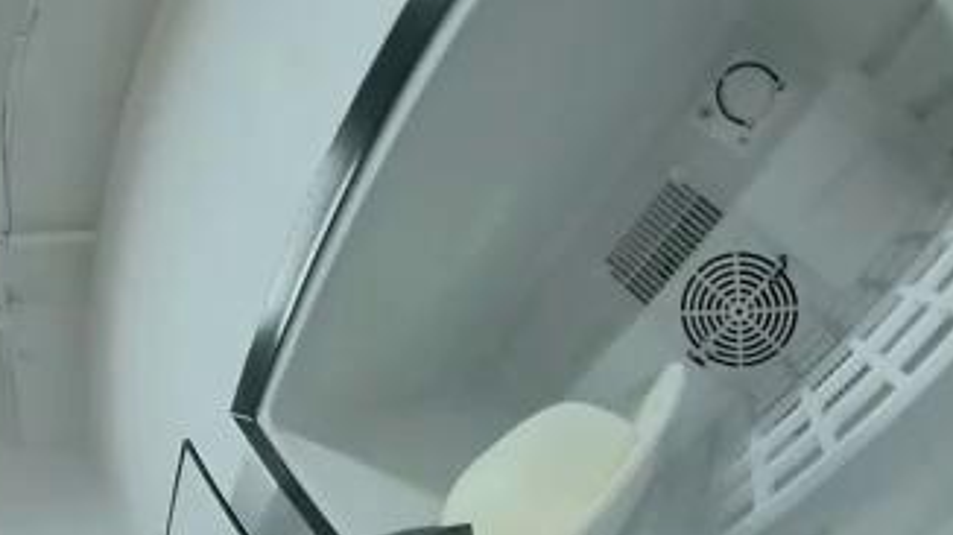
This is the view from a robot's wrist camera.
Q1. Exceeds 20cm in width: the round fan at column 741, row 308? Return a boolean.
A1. false

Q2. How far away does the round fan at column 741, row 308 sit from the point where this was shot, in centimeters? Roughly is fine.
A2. Maybe 28cm.

